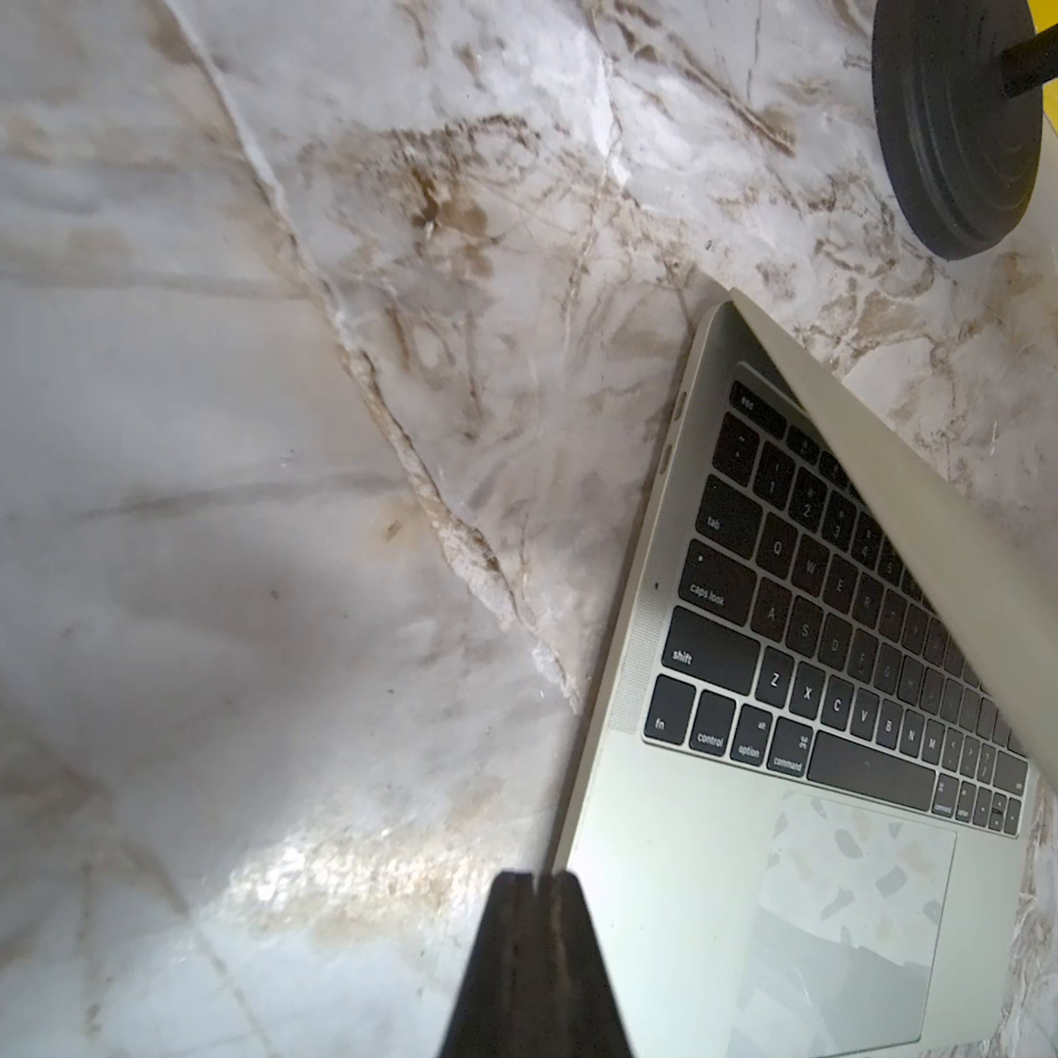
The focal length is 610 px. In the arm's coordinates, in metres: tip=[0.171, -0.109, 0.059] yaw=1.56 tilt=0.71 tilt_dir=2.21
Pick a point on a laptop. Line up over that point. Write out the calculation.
Laptop: at (795, 829)
Where the gripper would land: (415, 787)
Error right in the image: about 0.131 m
Error up in the image: about -0.044 m
Image right, in the arm's axes = (cos(yaw), sin(yaw)) = (cos(1.56), sin(1.56)) = (0.011, 1.000)
Image up, in the arm's axes = (-sin(yaw), cos(yaw)) = (-1.000, 0.011)
Move = error right * image right + error up * image up = 0.131 * (0.011, 1.000) + (-0.044) * (-1.000, 0.011) = (0.045, 0.131) m
New position = tip + move = (0.171, -0.109) + (0.045, 0.131) = (0.216, 0.022) m
Distance to move = sqrt(0.045^2 + 0.131^2) = 0.139 m
Lined up to begin with (within 0.02 m)? 0.139 >= 0.02, so no
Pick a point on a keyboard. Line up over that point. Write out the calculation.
Keyboard: at (819, 680)
Where the gripper would land: (415, 787)
Error right in the image: about 0.142 m
Error up in the image: about 0.004 m
Image right, in the arm's axes = (cos(yaw), sin(yaw)) = (cos(1.56), sin(1.56)) = (0.011, 1.000)
Image up, in the arm's axes = (-sin(yaw), cos(yaw)) = (-1.000, 0.011)
Move = error right * image right + error up * image up = 0.142 * (0.011, 1.000) + 0.004 * (-1.000, 0.011) = (-0.002, 0.142) m
New position = tip + move = (0.171, -0.109) + (-0.002, 0.142) = (0.169, 0.033) m
Distance to move = sqrt((-0.002)^2 + 0.142^2) = 0.142 m
Lined up to begin with (within 0.02 m)? 0.142 >= 0.02, so no
